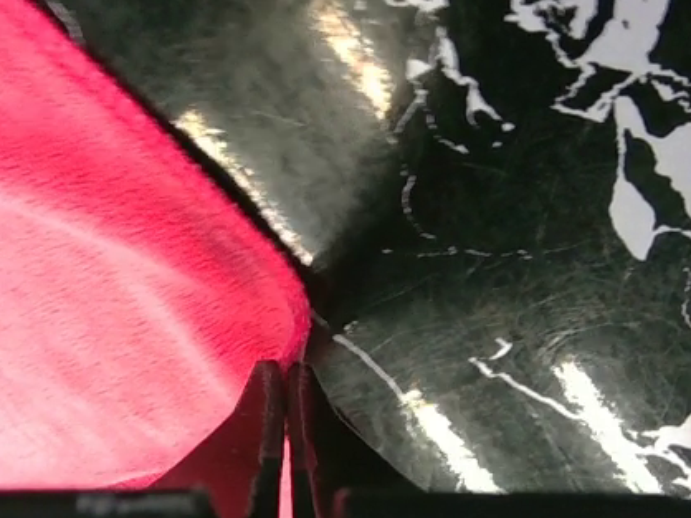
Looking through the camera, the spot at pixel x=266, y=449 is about ninety-two millimetres away.
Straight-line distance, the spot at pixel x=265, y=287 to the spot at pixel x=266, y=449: fifty-nine millimetres.
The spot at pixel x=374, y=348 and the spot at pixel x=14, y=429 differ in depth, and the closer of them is the spot at pixel x=374, y=348.
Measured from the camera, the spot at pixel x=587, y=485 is one hundred fifty-nine millimetres away.
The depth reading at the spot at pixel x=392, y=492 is thirty-four millimetres.
